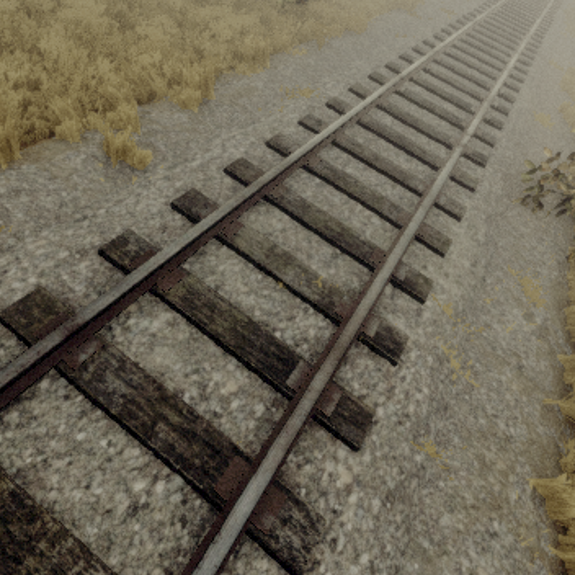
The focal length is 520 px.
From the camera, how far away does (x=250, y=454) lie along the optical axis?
361 cm

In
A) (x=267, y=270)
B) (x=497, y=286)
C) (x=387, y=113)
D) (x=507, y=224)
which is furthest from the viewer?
(x=387, y=113)

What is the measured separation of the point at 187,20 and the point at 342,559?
889cm

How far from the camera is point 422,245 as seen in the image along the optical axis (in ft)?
20.3

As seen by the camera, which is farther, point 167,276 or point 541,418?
point 541,418

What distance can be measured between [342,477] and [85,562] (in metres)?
1.74

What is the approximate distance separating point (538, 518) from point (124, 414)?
336cm

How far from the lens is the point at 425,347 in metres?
5.05

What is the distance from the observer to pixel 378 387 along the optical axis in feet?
14.7

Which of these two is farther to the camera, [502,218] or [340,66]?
[340,66]

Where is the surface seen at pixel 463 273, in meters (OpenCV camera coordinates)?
(1.93, -0.21, 6.20)

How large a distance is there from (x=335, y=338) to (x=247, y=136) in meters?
3.12

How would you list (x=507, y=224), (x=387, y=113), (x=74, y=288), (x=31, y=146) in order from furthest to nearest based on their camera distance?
(x=387, y=113)
(x=507, y=224)
(x=31, y=146)
(x=74, y=288)

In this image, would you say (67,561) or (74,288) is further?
(74,288)

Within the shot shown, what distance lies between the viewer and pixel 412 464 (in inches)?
166

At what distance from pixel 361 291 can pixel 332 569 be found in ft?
7.89

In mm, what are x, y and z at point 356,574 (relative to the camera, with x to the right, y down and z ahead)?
(383, 1685, 3454)

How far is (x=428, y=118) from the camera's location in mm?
9110

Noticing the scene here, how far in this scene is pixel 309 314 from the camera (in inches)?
185

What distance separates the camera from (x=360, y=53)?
1076 cm

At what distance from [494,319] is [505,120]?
6.20m

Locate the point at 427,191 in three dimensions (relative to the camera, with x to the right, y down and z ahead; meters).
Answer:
(1.78, -1.29, 7.00)

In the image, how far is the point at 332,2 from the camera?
12.9 m
